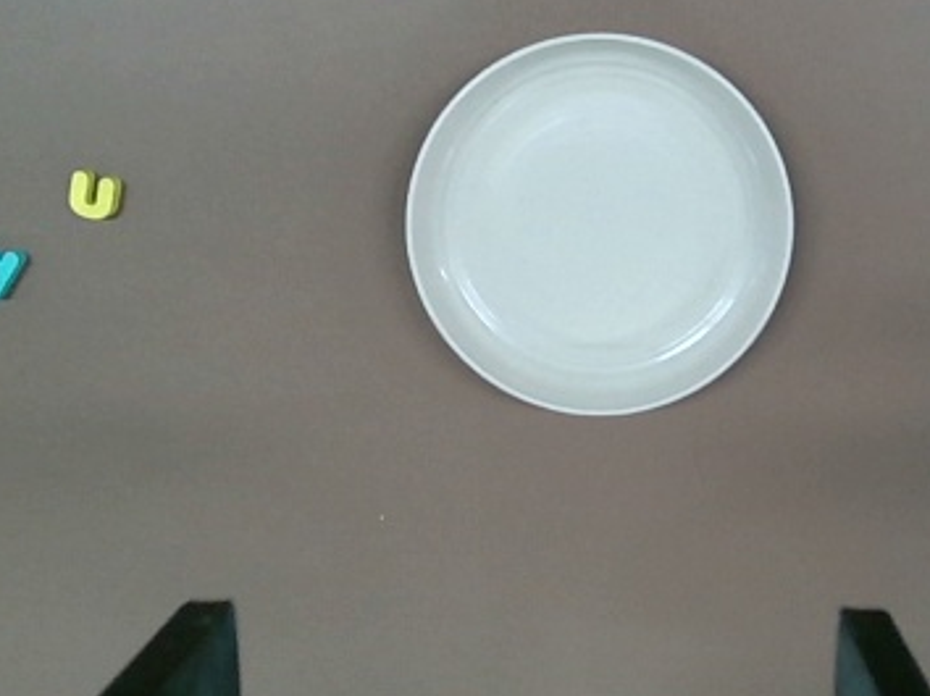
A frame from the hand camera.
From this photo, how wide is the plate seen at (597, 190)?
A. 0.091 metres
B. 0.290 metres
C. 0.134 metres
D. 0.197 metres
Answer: D.
